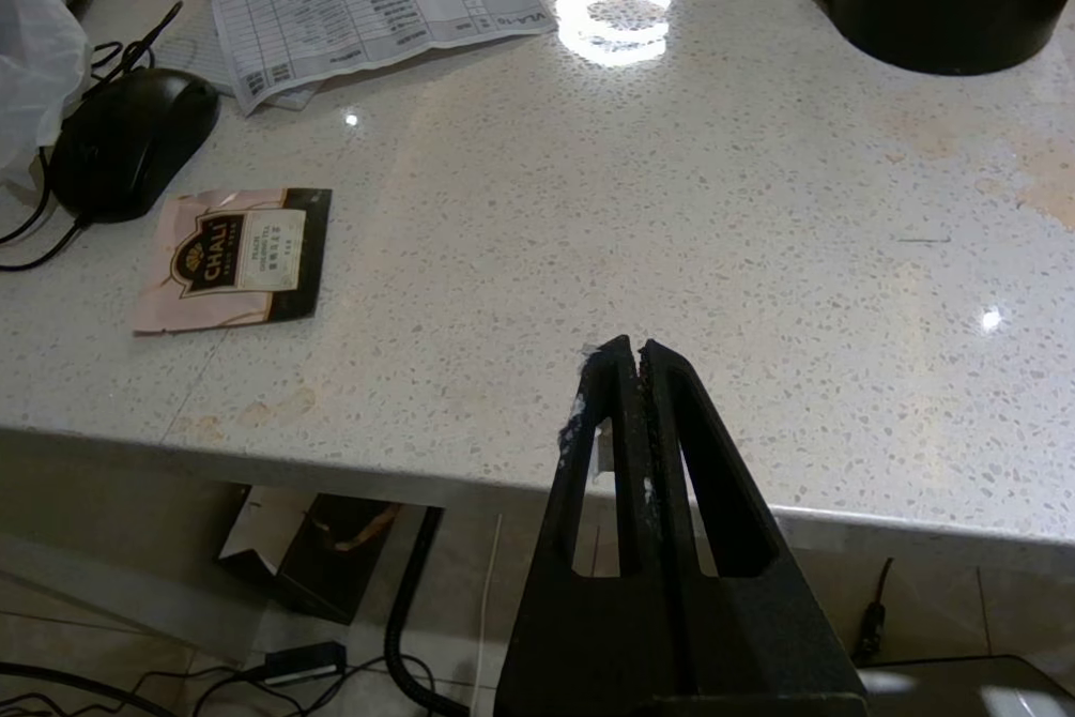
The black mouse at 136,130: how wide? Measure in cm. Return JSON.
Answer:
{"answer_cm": 7.3}
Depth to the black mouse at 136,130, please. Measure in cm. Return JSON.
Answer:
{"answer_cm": 40.8}
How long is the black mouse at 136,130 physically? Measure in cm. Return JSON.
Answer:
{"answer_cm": 11.2}
